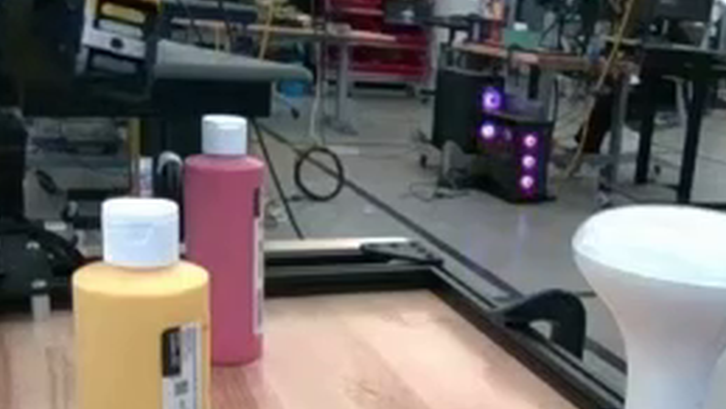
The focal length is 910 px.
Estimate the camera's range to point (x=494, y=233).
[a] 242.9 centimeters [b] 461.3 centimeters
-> b
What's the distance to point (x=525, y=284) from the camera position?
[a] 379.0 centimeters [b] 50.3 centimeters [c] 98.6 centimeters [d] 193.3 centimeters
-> a
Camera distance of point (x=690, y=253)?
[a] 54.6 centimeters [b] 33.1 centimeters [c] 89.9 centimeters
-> b
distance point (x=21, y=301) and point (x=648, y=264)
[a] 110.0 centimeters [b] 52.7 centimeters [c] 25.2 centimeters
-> b
